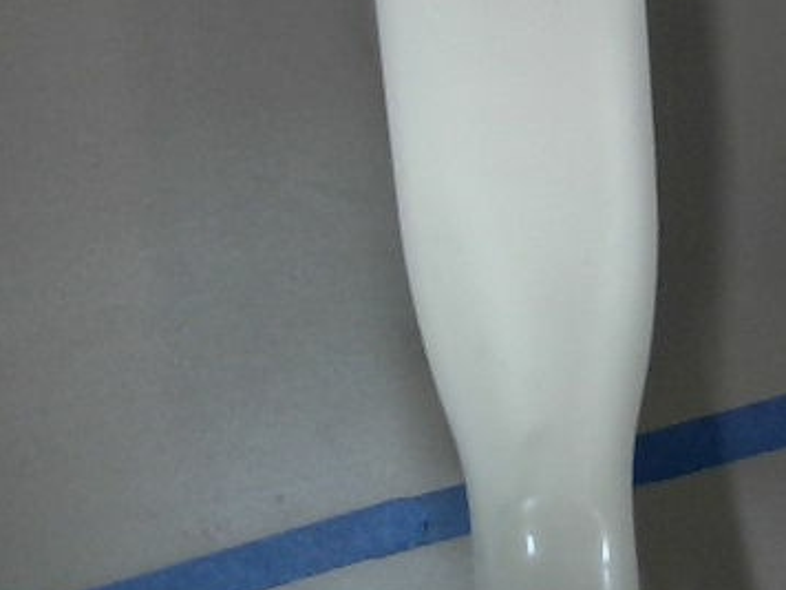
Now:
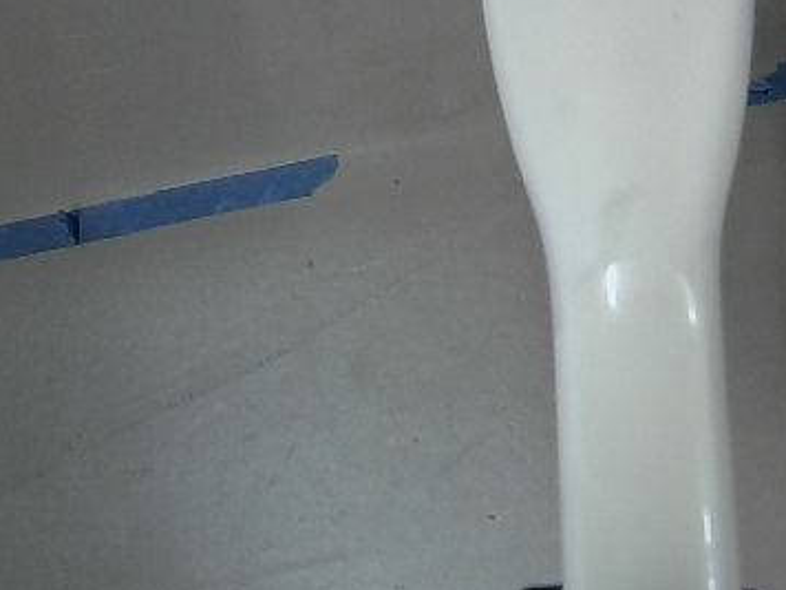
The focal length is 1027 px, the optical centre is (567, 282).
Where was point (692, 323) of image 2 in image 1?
moved
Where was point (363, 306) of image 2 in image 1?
out of view
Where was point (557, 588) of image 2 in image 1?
moved
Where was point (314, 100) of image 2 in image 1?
out of view
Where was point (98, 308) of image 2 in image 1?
out of view
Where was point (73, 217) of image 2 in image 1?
out of view
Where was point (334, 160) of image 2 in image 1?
out of view
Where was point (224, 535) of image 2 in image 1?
out of view
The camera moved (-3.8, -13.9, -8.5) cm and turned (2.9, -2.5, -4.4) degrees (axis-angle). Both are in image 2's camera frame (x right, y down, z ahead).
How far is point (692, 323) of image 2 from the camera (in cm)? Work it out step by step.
Same point in image 1: it moved, so can't triangulate
Depth ≈ 13.3 cm
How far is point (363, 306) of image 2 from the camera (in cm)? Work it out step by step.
Same point in image 1: out of view, so can't triangulate
Depth ≈ 28.9 cm
